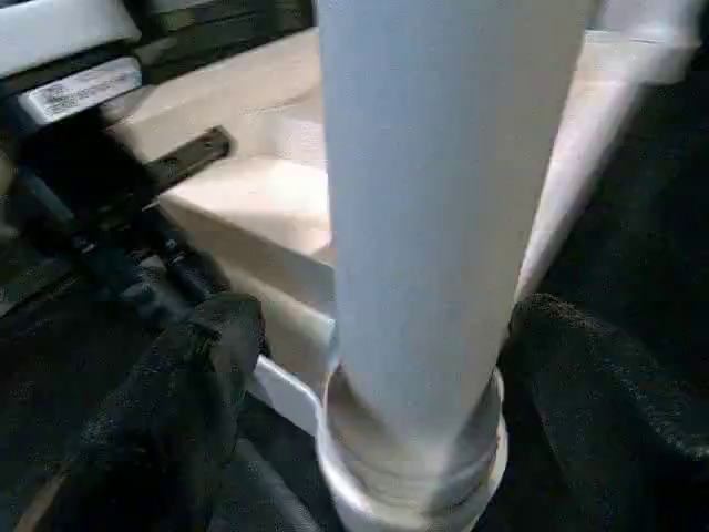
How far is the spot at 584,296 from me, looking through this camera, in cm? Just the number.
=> 22.7
